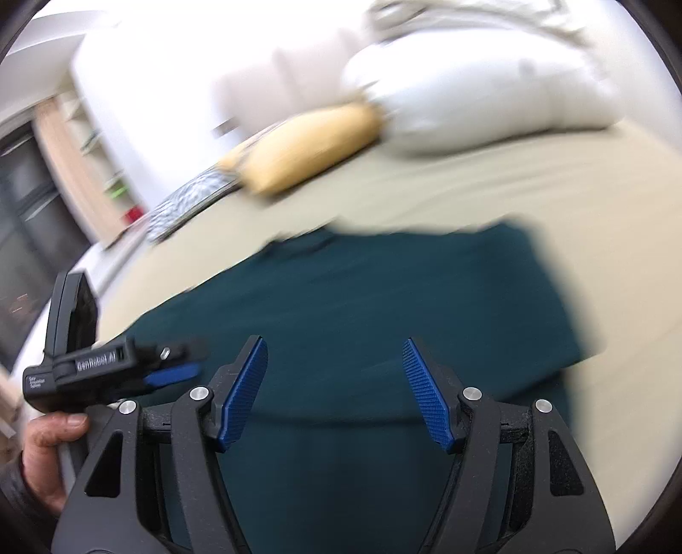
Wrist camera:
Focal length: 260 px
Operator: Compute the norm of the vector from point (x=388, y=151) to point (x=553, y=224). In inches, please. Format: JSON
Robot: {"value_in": 15.5}
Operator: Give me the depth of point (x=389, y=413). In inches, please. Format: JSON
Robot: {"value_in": 6.2}
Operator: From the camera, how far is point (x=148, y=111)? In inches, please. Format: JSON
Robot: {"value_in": 53.7}
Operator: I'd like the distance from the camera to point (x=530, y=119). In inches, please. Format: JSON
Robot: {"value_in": 12.7}
